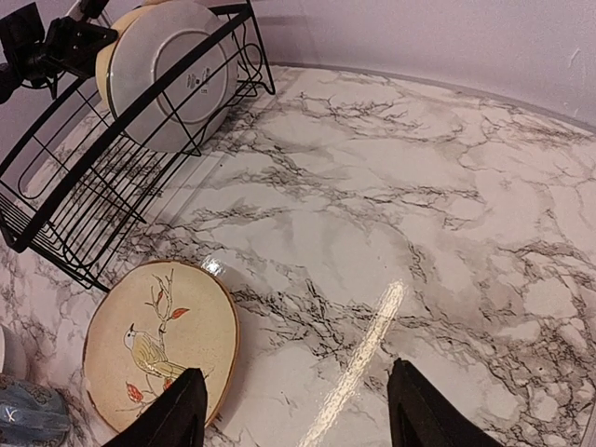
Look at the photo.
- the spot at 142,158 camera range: 19.8 in
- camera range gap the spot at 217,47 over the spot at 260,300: 2.9 in
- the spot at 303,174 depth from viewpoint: 14.9 in
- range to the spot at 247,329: 11.5 in
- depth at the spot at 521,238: 10.2 in
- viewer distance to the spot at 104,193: 19.2 in
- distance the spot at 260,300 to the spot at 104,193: 14.3 in
